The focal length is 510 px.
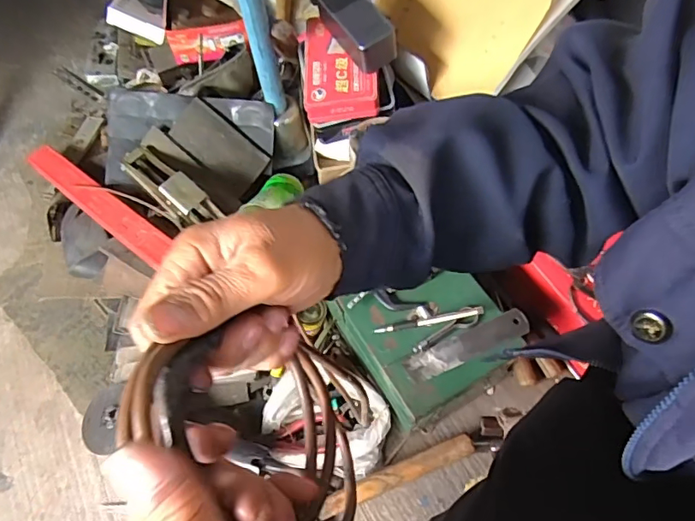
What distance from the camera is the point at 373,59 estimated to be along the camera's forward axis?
2.095 ft

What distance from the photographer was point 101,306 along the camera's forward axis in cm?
77.5

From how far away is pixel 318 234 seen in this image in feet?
0.847

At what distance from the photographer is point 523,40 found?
625mm

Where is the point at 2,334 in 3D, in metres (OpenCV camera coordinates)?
(-0.515, 0.110, 0.757)

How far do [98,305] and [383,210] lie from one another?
0.647 metres

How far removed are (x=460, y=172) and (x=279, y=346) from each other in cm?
13.7

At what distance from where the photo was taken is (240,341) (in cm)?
24.9

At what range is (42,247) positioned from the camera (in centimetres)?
80.9

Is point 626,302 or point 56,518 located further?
point 56,518

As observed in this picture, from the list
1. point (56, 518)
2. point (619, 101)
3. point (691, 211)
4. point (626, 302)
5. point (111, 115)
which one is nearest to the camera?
point (691, 211)

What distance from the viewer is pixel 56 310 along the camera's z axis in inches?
30.51

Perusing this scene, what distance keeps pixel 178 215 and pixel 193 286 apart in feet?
1.679

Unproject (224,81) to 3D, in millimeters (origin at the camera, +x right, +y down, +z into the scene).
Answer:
(-183, -264, 773)

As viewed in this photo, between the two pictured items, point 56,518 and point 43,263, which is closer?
point 56,518

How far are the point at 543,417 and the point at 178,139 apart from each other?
0.620 m

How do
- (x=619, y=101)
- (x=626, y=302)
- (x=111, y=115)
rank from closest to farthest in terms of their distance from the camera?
1. (x=626, y=302)
2. (x=619, y=101)
3. (x=111, y=115)

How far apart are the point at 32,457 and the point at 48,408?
6.6cm

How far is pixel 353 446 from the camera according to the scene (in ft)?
2.078

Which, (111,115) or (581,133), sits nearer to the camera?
(581,133)

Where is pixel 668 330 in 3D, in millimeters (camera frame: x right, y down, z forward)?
(161, 36, 258)

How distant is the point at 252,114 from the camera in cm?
76.2

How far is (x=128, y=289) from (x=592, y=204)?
623 millimetres
